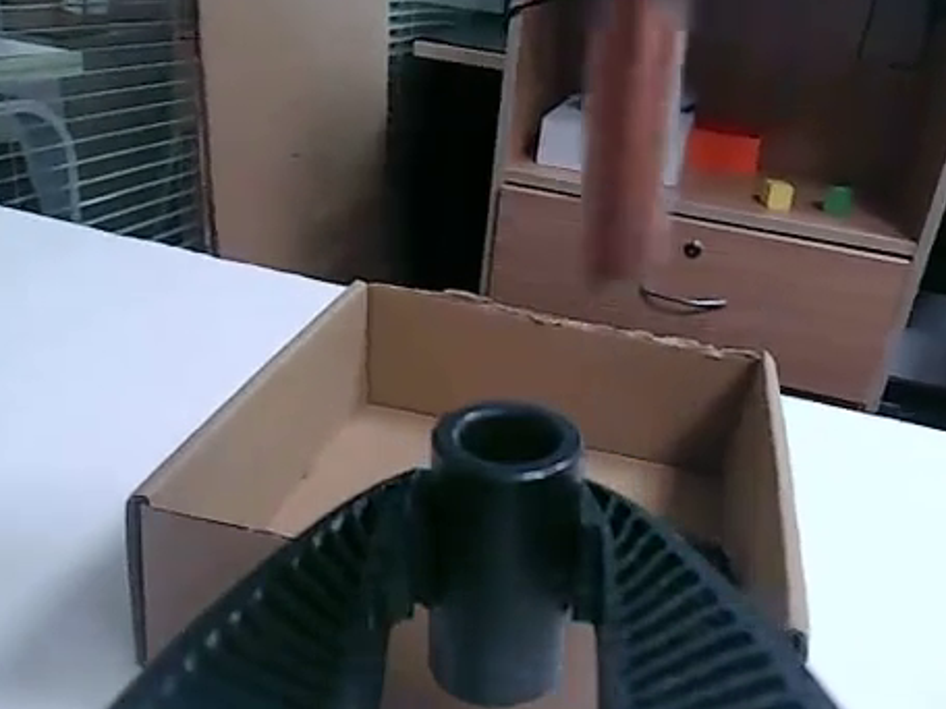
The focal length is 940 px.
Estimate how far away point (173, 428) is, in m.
0.32
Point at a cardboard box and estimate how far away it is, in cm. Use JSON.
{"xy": [247, 506], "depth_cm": 25.9}
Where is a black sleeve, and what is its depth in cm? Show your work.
Pixel: (505, 581)
Edge pixels: (502, 708), (508, 403)
Size in pixels = sqrt((508 - 502)^2 + (708 - 403)^2) = 305 px
Actual size ≈ 4.3 cm
Distance = focal length * actual size / size in pixels = 940 * 4.3 / 305 = 13.3 cm
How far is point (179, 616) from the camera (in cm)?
21.5
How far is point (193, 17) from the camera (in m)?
0.89
